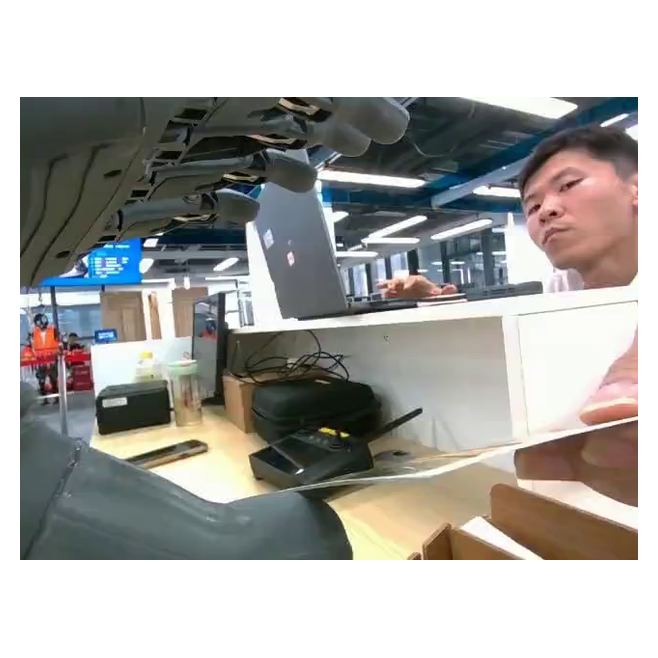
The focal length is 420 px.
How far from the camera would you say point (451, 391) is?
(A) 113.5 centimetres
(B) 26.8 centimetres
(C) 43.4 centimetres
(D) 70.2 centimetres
(D)
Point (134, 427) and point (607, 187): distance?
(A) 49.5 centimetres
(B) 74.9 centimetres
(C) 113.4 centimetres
(C)
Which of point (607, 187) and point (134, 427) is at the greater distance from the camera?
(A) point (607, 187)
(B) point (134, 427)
(B)
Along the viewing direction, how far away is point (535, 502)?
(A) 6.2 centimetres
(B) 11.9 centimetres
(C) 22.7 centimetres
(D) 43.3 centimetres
(C)
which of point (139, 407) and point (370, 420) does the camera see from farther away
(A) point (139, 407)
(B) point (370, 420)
(A)
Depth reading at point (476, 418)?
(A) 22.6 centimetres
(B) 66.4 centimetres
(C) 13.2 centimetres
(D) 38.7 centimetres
(B)
